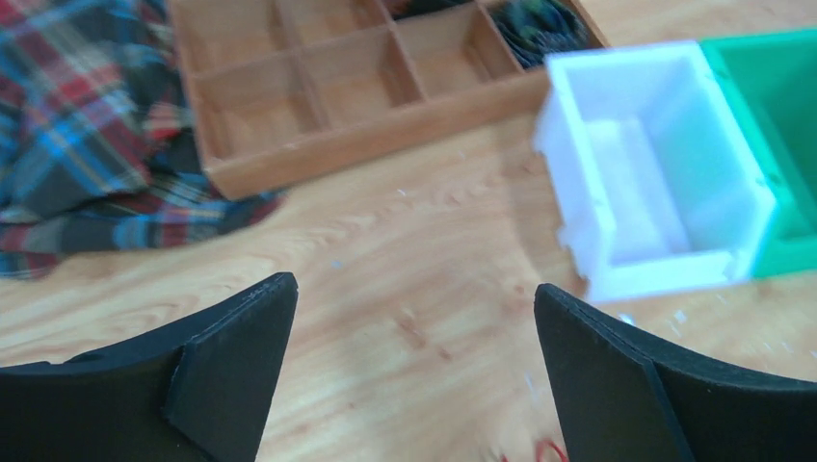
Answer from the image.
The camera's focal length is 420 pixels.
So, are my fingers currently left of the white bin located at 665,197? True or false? True
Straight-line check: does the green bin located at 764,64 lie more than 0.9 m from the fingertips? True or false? False
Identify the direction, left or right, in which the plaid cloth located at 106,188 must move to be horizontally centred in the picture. Right
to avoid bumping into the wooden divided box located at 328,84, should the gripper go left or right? Right
